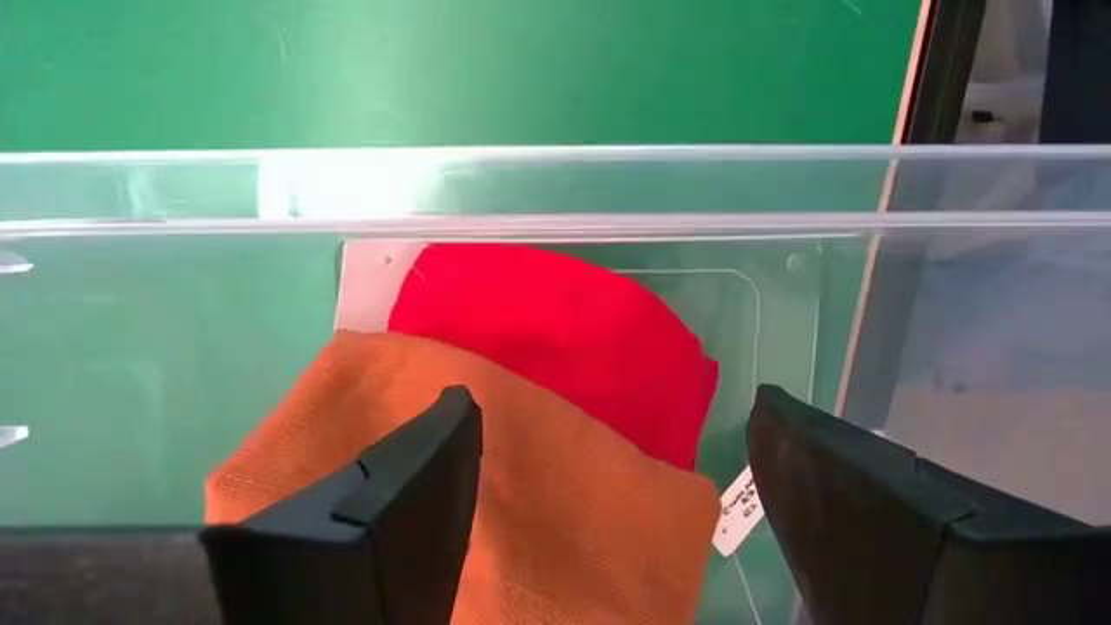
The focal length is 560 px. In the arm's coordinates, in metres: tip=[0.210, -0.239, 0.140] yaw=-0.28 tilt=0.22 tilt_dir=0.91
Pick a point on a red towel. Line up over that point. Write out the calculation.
Red towel: at (565, 339)
Going straight down, the gripper lands at: (568, 335)
Error right in the picture: about -0.001 m
Error up in the picture: about -0.001 m
Picture right, in the arm's axes = (cos(yaw), sin(yaw)) = (cos(-0.28), sin(-0.28)) = (0.961, -0.276)
Picture up, in the arm's axes = (-sin(yaw), cos(yaw)) = (0.276, 0.961)
Move = error right * picture right + error up * picture up = -0.001 * (0.961, -0.276) + (-0.001) * (0.276, 0.961) = (-0.001, -0.001) m
Target = tip + move = (0.210, -0.239) + (-0.001, -0.001) = (0.209, -0.240) m
Length of the move = sqrt((-0.001)^2 + (-0.001)^2) = 0.001 m
Lined up before moving (within 0.02 m)? 0.001 < 0.02, so yes
